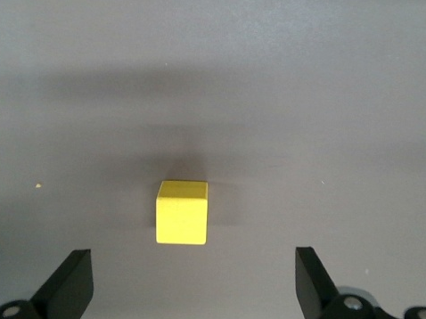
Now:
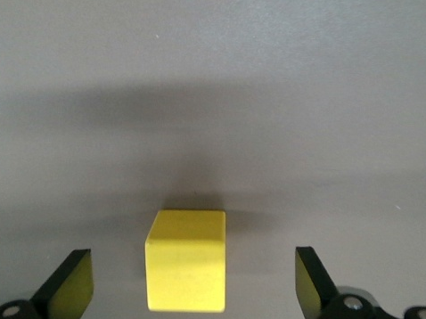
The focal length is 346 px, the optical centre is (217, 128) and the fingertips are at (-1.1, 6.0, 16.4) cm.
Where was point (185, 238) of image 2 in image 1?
[182, 196]
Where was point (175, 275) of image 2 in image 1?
[174, 220]
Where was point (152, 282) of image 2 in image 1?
[159, 224]
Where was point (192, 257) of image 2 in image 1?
[186, 208]
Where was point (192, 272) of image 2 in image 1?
[186, 218]
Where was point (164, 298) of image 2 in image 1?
[167, 235]
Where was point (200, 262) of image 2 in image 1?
[191, 212]
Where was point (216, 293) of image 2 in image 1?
[200, 232]
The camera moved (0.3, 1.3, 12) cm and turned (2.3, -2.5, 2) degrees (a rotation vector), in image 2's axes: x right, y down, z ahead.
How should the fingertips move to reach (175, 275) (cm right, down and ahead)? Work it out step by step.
Match in image 1: (174, 220)
Lens distortion: small
Corrected for the turn = (174, 220) rotated by (-2.3, 2.5, -2) degrees = (192, 236)
Disparity in y = 236 - 275 = -39 px
Pixels from centre = 236 - 128 = 108 px
Depth = (focal length * move down - pixels from centre * move ahead) / disparity = (346 * 1.3 - 108 * 12) / (-39) = (449.8 - 1296) / (-39) = -846.2 / (-39) = 21.7 cm
Right of the camera = (x - centre x) * depth / focal length = (175 - 217) * 21.7 / 346 = -2.6 cm
Down from the camera = (y - centre y) * depth / focal length = (275 - 128) * 21.7 / 346 = 9.2 cm
From the fingertips = (right, down, depth) - fingertips = (-2.6, 9.2, 21.7) - (-1.1, 6.0, 16.4) = (-1.5, 3.2, 5.3) cm
Between the fingers? no
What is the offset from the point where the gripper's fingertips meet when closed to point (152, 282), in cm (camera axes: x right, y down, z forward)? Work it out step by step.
Match in image 1: (159, 224)
Lens distortion: small
Corrected for the turn = (159, 224) rotated by (-2.3, 2.5, -2) degrees = (177, 240)
Disparity in y = 240 - 282 = -42 px
Pixels from centre = 240 - 128 = 112 px
Depth = (focal length * move down - pixels from centre * move ahead) / disparity = (346 * 1.3 - 112 * 12) / (-42) = (449.8 - 1344) / (-42) = -894.2 / (-42) = 21.3 cm
Right of the camera = (x - centre x) * depth / focal length = (152 - 217) * 21.3 / 346 = -4.0 cm
Down from the camera = (y - centre y) * depth / focal length = (282 - 128) * 21.3 / 346 = 9.5 cm
From the fingertips = (right, down, depth) - fingertips = (-4.0, 9.5, 21.3) - (-1.1, 6.0, 16.4) = (-2.9, 3.5, 4.9) cm
Between the fingers? no
